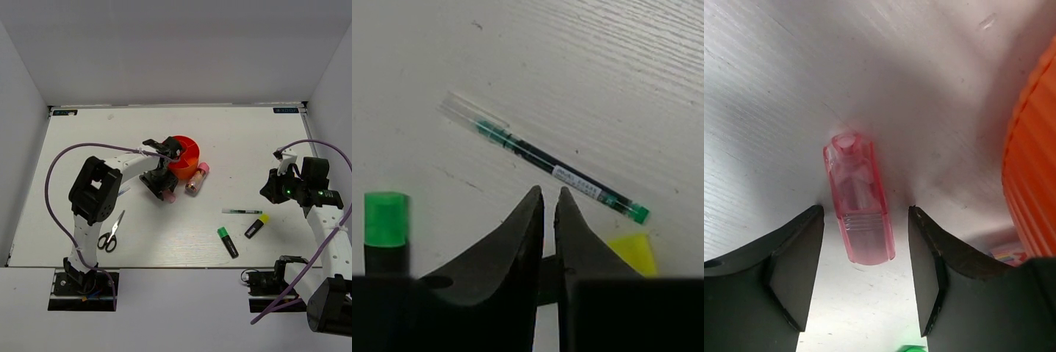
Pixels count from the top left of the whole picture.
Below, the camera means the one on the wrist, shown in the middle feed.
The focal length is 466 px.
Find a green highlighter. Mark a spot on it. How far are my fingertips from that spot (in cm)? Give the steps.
Where the fingertips would meet: pixel (549, 197), depth: about 14.9 cm
Green highlighter: pixel (385, 219), depth: about 28.6 cm
Forward = object depth - fingertip depth = 28.6 - 14.9 = 13.7 cm
Right of the fingertips: about -10.7 cm
Down from the fingertips: about 2.9 cm
Distance = sqrt(forward^2 + right^2 + down^2) = sqrt(13.7^2 + (-10.7)^2 + 2.9^2) = 17.6 cm
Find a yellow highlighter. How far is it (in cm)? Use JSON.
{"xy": [634, 251], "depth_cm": 25.5}
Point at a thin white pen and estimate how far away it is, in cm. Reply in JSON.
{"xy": [545, 160], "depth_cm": 27.5}
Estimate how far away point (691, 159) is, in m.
0.257
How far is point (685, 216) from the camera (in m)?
0.258
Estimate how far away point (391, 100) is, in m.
0.299
